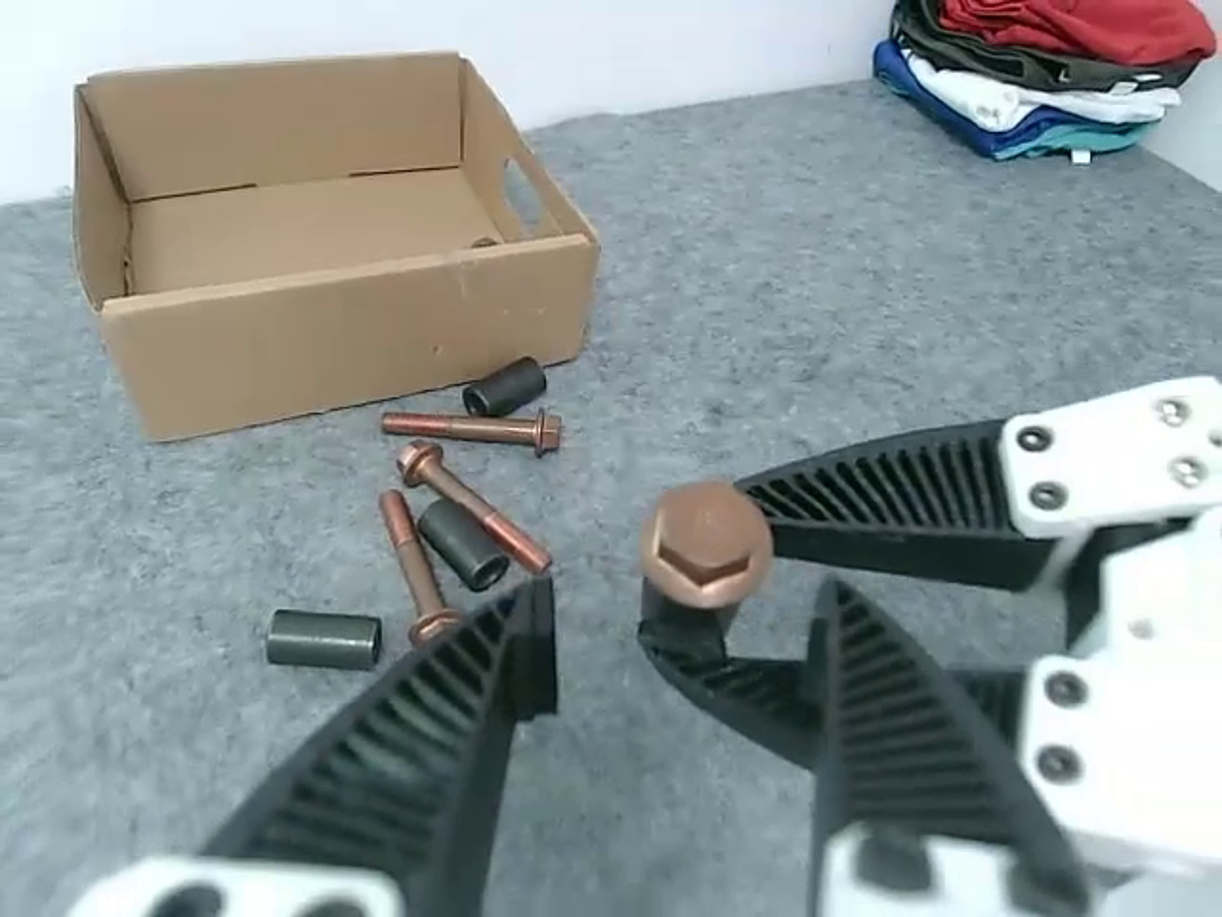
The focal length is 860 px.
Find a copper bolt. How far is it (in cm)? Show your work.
Location: (541, 430)
Opposite edges: (384, 432), (560, 432)
Span in pixels = 560 - 384 = 176 px
Real span: about 7.4 cm
Distance = focal length * real span / span in pixels = 860 * 7.4 / 176 = 36.2 cm
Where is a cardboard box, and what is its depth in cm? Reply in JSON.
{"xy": [281, 218], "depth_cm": 45.7}
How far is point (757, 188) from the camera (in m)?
0.543
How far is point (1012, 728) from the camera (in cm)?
11.9
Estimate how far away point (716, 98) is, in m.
0.622
